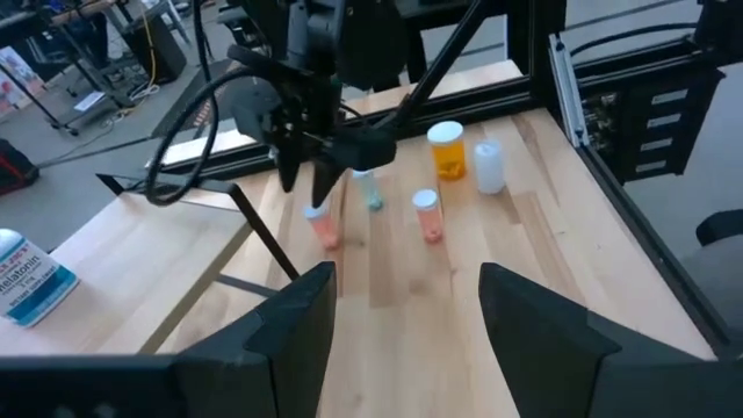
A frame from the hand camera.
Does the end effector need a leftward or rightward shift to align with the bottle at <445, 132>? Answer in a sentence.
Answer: The bottle at <445, 132> lies to the gripper's right.
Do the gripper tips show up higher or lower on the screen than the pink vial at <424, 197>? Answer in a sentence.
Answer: The gripper tips are lower in the photo.
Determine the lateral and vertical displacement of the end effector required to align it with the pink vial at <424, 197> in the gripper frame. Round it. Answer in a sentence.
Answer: The alignment correction needed for the pink vial at <424, 197> in gripper coordinates is 4 cm right and 7 cm down.
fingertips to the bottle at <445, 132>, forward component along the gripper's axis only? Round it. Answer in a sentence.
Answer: The bottle at <445, 132> lies ahead of the gripper tips, along the gripper axis, by 37 cm.
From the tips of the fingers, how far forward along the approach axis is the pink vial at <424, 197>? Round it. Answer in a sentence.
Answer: The gripper's remaining advance to be level with the pink vial at <424, 197> is 28 cm.
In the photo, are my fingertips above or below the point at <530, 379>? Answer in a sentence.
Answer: In the photo, the fingertips are above the point at <530, 379>.
